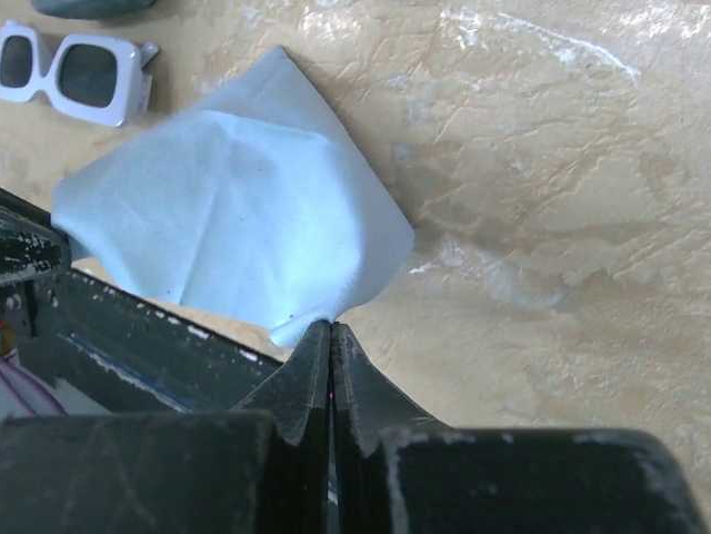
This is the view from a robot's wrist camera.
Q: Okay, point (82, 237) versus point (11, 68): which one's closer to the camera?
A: point (82, 237)
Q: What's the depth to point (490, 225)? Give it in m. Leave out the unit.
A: 0.188
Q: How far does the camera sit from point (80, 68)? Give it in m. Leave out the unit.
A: 0.260
